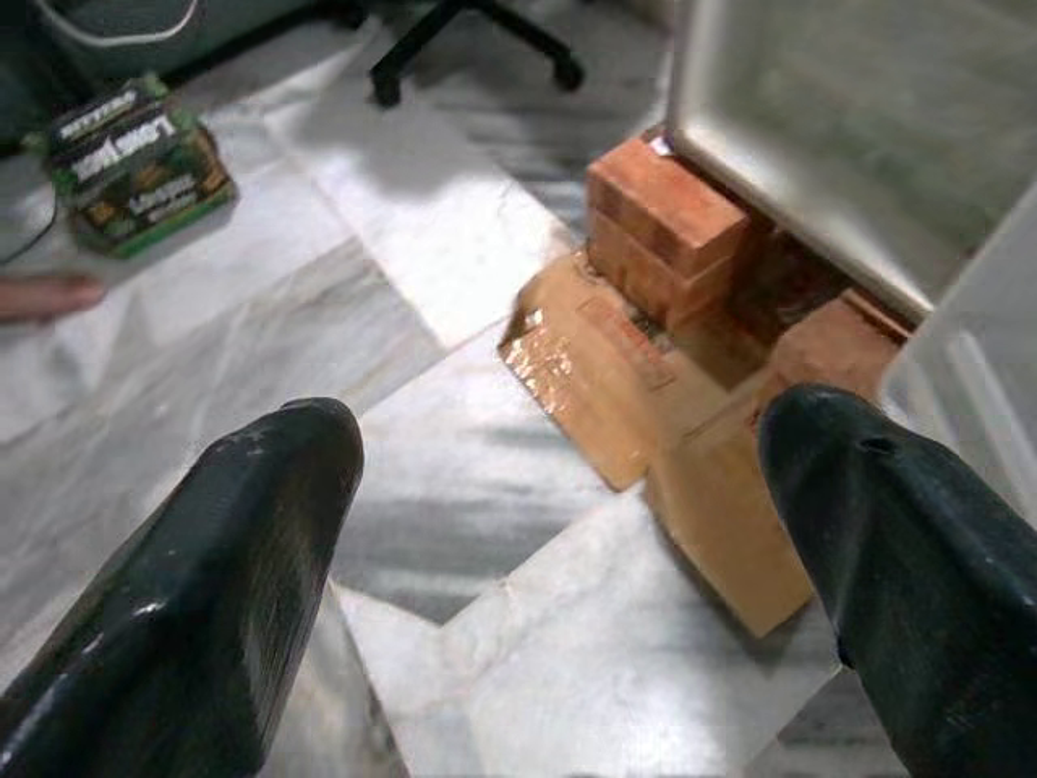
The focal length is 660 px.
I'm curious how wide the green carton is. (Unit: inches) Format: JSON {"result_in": 9.7}
